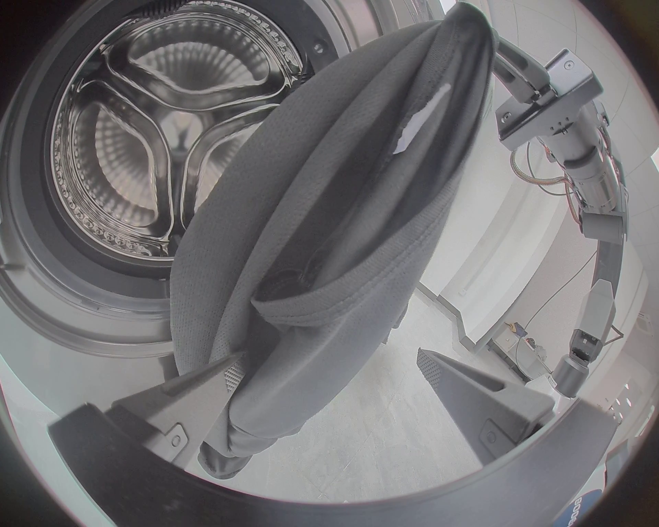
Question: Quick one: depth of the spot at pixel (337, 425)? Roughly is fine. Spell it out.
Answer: three hundred eighty-two millimetres

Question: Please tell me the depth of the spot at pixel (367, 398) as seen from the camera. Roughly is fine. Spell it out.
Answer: five hundred four millimetres

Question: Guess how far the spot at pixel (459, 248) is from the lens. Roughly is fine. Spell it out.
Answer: one thousand eight hundred ninety-one millimetres

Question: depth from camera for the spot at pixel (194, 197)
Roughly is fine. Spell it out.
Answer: three hundred twenty-seven millimetres

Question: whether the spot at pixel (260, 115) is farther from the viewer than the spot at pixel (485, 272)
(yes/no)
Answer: no

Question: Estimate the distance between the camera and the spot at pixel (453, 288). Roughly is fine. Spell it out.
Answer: two thousand two hundred two millimetres

